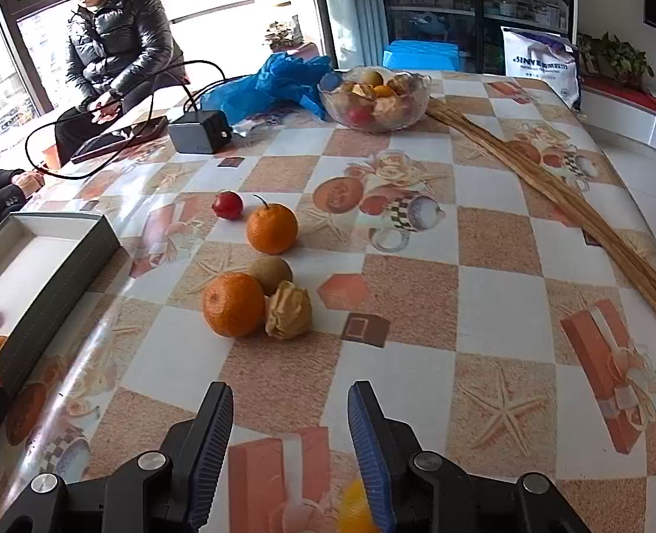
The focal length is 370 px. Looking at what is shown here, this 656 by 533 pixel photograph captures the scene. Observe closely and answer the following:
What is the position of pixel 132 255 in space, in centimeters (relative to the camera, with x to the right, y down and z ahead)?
(-16.2, -1.1, 27.6)

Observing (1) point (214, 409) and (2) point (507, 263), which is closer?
(1) point (214, 409)

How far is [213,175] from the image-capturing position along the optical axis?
34.8cm

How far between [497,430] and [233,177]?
30.6cm

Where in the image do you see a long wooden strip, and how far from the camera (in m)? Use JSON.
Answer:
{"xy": [583, 224], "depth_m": 0.236}

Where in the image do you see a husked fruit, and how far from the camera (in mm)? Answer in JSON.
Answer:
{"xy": [288, 310], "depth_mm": 192}

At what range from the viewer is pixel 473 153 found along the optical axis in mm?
329

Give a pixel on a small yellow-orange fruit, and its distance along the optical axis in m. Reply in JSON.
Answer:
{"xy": [360, 521], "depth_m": 0.114}

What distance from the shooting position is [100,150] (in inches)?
18.01

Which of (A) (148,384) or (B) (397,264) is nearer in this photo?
(A) (148,384)

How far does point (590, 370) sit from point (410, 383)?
111 mm

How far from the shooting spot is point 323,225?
10.76 inches

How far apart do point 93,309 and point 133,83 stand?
127.6 centimetres

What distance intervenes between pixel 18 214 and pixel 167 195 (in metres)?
0.203

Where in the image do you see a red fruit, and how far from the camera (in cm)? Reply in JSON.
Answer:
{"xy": [227, 204], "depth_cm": 28.2}

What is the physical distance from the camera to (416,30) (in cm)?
149.7

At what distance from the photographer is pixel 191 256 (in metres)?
0.266

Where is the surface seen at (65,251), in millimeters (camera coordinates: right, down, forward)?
(-258, -20, 297)

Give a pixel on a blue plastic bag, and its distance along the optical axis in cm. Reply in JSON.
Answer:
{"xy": [279, 75], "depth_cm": 42.0}

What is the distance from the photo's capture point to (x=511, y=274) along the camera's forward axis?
222 millimetres

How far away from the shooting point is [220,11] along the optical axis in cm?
135.6

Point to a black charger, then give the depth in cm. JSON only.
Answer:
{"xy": [199, 128], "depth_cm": 36.5}

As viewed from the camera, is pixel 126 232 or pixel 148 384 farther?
pixel 126 232
